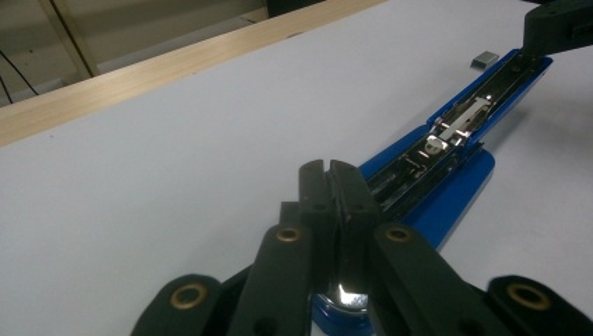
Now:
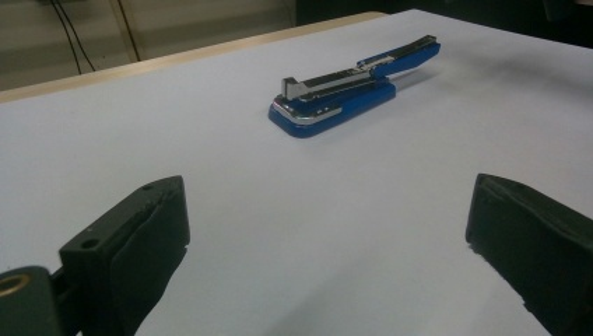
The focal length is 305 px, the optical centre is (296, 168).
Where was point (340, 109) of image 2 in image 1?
hidden
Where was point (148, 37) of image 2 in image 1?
[87, 23]
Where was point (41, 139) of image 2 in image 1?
out of view
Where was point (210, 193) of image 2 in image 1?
out of view
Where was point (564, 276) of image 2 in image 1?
on the gripper
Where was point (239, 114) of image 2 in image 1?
[205, 257]
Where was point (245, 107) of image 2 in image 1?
[216, 231]
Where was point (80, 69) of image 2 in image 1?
[0, 69]
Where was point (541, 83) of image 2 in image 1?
out of view
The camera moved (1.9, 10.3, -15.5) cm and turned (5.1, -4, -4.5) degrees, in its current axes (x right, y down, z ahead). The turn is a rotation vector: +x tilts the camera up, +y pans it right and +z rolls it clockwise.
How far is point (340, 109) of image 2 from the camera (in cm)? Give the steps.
Match in image 1: hidden, so can't triangulate
Depth ≈ 27.5 cm
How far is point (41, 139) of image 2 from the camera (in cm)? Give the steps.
Match in image 1: out of view, so can't triangulate
Depth ≈ 26.1 cm
